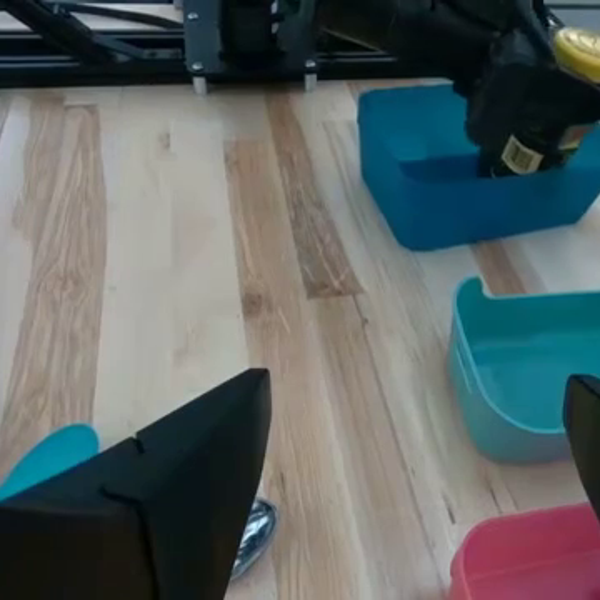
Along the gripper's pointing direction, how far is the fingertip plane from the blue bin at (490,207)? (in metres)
The blue bin at (490,207) is 0.294 metres ahead.

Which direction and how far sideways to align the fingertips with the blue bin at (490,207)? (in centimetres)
Probably 7.5 centimetres right.

